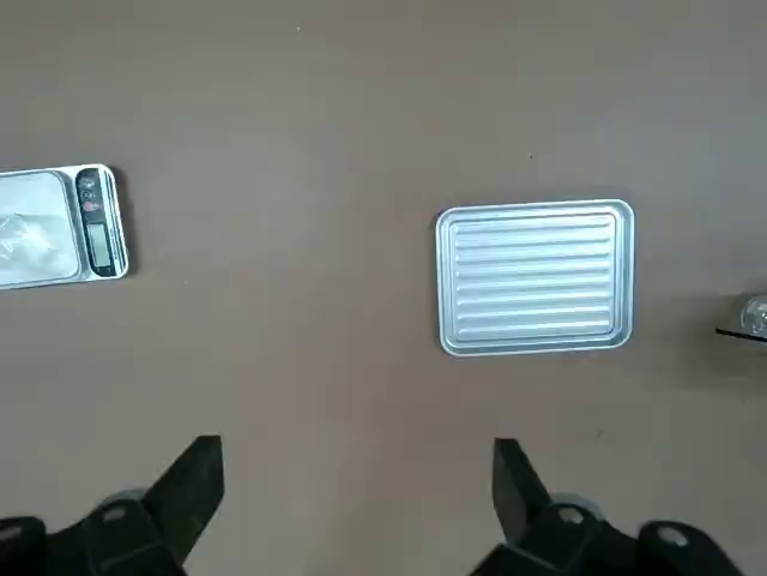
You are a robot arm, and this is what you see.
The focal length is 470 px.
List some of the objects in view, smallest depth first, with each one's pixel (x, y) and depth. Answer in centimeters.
silver digital scale: [62, 225]; 59.8 cm
silver metal tray: [538, 277]; 62.0 cm

